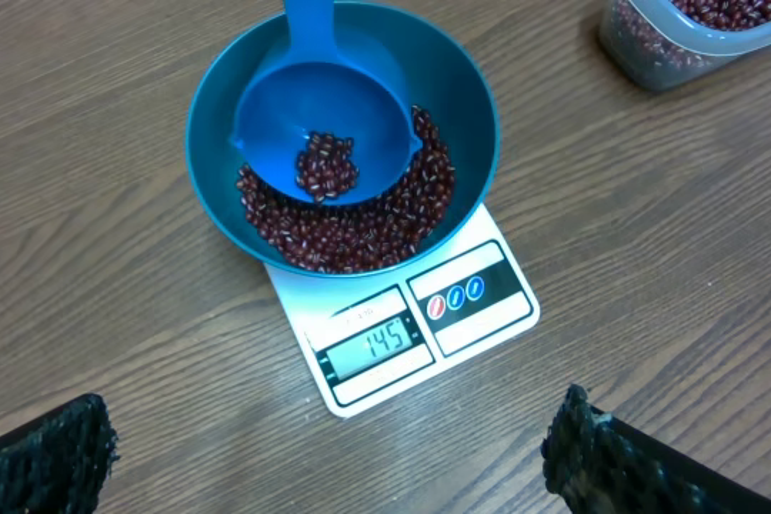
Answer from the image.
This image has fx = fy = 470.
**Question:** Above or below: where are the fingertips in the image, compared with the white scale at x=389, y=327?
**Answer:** below

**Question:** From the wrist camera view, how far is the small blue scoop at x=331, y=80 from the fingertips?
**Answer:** 18.2 centimeters

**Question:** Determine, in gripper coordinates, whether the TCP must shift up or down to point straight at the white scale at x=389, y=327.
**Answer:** down

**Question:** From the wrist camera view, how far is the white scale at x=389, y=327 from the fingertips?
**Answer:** 20.6 centimeters

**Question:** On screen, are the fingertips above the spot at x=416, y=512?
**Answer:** yes

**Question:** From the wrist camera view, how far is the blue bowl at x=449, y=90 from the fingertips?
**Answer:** 23.8 centimeters

